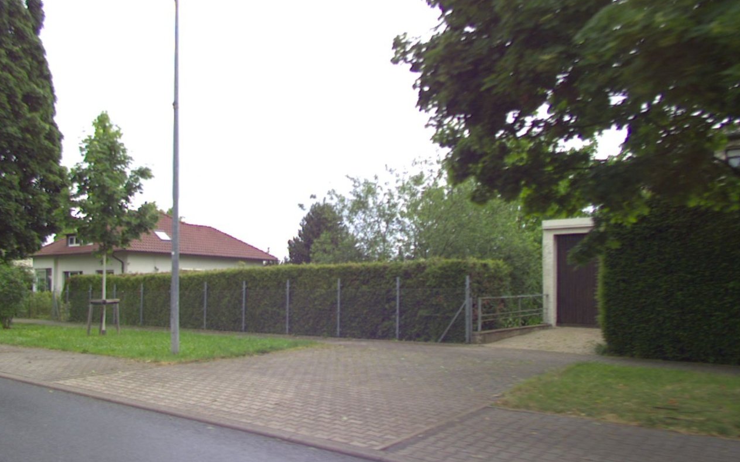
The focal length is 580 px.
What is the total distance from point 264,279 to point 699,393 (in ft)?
40.7

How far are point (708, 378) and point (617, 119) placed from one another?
3.71 meters

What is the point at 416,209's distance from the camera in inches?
762

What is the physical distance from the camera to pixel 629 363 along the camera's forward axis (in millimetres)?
9853

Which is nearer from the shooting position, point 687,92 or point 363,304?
point 687,92

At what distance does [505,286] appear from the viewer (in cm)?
1558

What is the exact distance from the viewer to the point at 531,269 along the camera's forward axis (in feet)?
61.8

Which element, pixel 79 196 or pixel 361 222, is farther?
pixel 361 222

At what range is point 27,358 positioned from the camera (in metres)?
10.5

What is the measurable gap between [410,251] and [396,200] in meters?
1.85

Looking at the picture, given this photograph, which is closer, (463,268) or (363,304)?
(463,268)

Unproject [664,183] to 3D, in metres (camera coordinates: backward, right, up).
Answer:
(-6.76, 3.08, 0.47)

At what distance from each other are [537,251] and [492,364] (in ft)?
28.4

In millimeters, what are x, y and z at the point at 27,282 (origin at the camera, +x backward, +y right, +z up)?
(-18016, -11367, -1611)

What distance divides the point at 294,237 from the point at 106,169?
52.3 metres

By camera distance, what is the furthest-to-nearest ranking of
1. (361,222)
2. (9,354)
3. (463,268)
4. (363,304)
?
1. (361,222)
2. (363,304)
3. (463,268)
4. (9,354)

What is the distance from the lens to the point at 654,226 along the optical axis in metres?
11.2

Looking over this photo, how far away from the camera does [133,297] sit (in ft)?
69.8

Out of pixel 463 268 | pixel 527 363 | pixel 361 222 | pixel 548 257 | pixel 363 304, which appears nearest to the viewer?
pixel 527 363

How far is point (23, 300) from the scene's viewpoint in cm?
1752

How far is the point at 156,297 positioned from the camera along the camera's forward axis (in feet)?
67.3

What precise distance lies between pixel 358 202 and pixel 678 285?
946cm

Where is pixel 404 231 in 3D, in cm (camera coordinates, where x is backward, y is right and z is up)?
(-1886, 104, -3)
